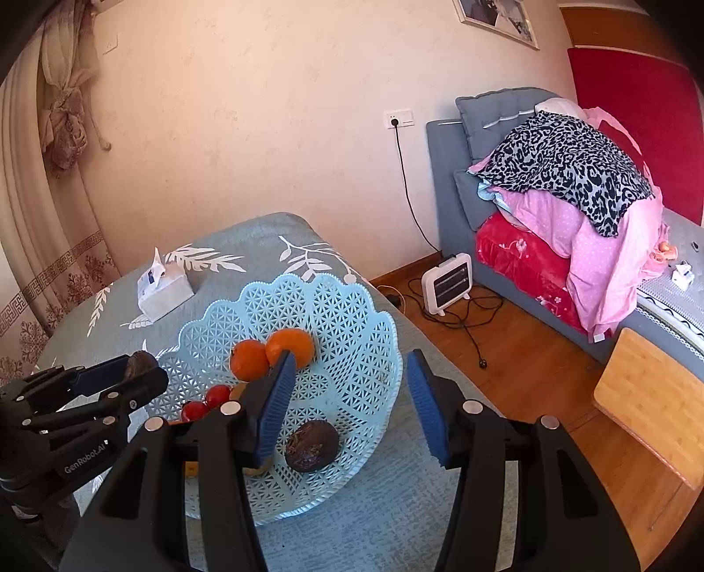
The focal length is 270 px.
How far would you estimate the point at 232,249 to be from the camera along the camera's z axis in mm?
505

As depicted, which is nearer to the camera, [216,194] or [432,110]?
[216,194]

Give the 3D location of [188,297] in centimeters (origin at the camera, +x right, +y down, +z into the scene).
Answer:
(-25.9, 1.4, 38.5)

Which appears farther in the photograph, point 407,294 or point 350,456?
point 407,294

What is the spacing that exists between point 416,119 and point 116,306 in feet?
4.988

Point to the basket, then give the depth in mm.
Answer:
(352,317), 217 mm

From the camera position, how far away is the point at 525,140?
3.310 feet

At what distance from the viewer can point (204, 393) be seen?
8.45 inches

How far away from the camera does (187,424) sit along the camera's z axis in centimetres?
6.9

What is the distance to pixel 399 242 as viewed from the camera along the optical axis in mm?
1522

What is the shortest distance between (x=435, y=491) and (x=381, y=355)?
9.9 centimetres

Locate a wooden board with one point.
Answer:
[651, 396]

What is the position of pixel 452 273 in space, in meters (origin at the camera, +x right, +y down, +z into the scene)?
(0.508, -0.074, 1.258)

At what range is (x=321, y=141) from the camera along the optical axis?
3.648 feet

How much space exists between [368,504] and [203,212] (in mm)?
1212

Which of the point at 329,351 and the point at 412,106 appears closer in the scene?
the point at 329,351

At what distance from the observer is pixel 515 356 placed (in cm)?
98.4

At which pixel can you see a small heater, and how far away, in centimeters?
(447, 282), 126.1 centimeters

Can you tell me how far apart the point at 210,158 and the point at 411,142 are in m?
1.008

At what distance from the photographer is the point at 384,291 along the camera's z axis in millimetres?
1567
